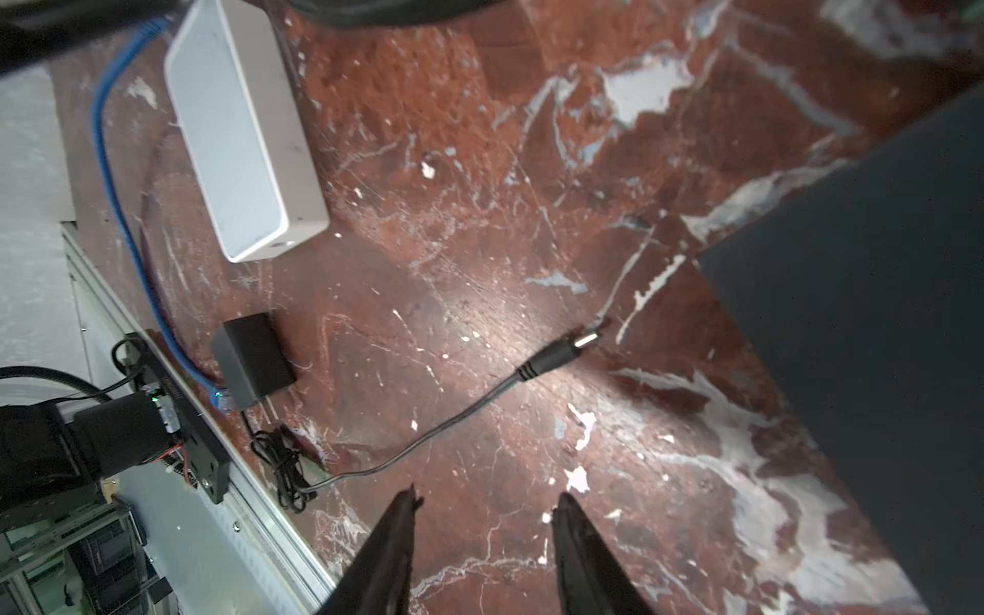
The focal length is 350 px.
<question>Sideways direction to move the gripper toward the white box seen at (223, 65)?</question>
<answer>Left.</answer>
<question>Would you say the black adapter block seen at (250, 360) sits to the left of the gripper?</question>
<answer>Yes.</answer>
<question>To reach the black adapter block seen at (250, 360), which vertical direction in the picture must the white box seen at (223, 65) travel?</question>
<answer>Down.</answer>
